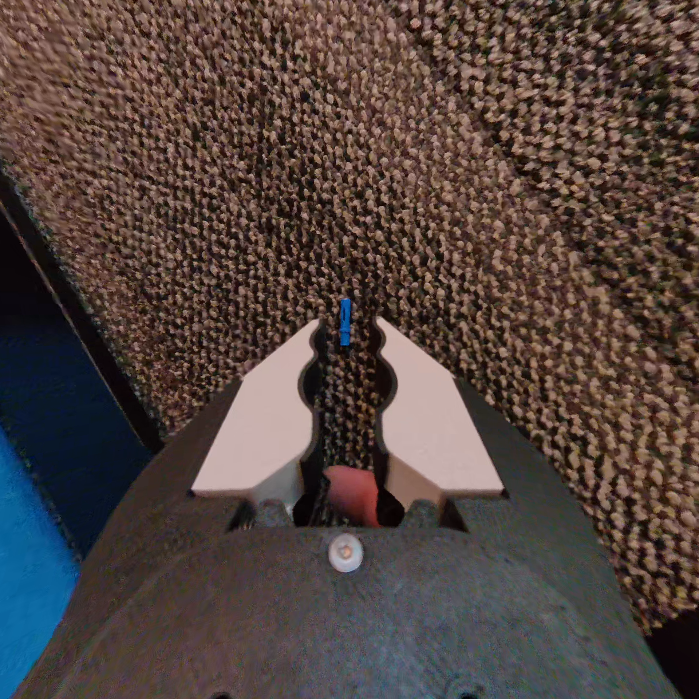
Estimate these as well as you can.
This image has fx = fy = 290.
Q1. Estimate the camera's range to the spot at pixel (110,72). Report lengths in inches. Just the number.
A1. 7.2

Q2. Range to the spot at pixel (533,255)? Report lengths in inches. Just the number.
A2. 5.3

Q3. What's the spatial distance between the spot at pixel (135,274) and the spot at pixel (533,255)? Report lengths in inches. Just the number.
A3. 8.8

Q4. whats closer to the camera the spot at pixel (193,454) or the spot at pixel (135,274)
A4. spot at pixel (193,454)

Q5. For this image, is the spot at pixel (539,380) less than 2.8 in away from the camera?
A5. Nope.

